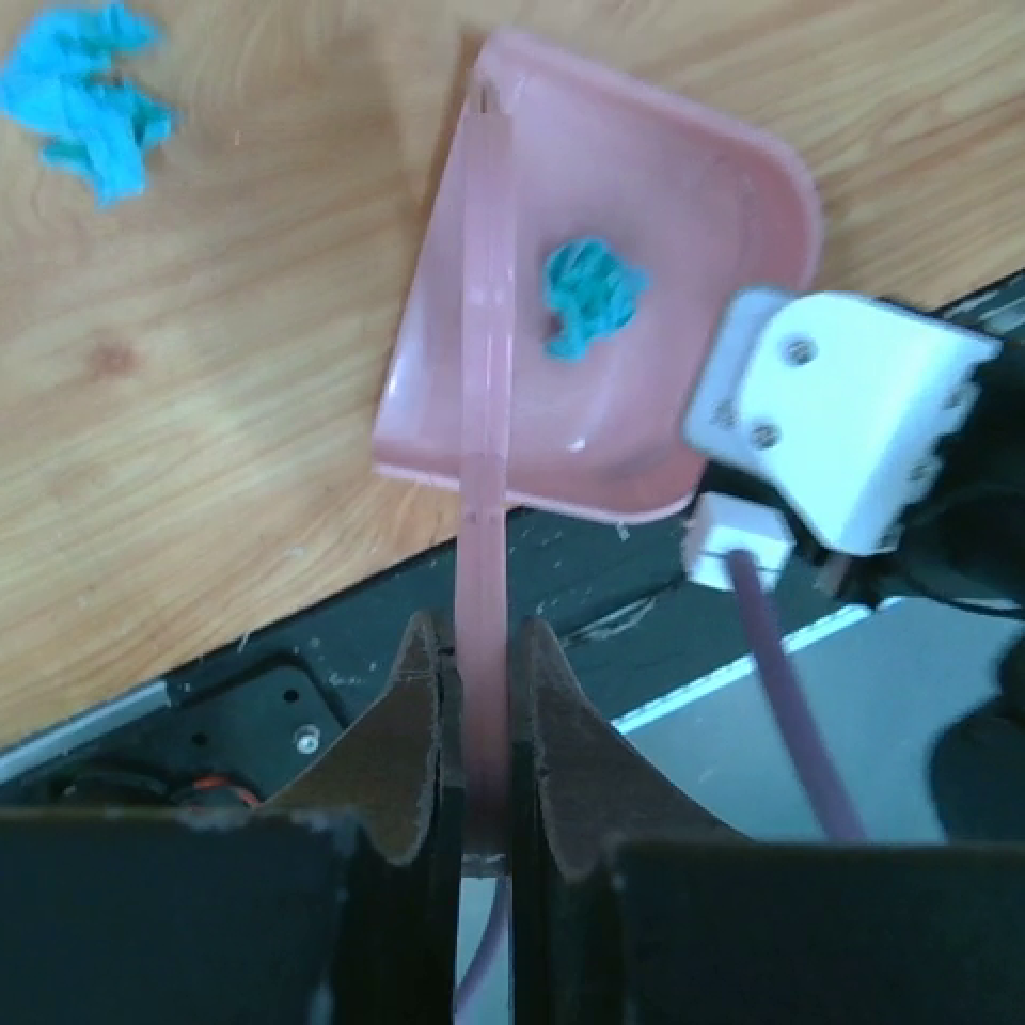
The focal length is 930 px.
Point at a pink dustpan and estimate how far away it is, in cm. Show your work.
Position in the image: (650, 171)
Endpoints: (644, 84), (675, 510)
Size in the image = √((675 - 644)² + (510 - 84)²) = 427 px
True size ≈ 14.7 cm
Depth = focal length · true size / size in the image = 930 · 14.7 / 427 = 32.0 cm
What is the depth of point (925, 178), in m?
0.343
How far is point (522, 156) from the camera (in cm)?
30.3
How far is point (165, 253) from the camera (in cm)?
29.0
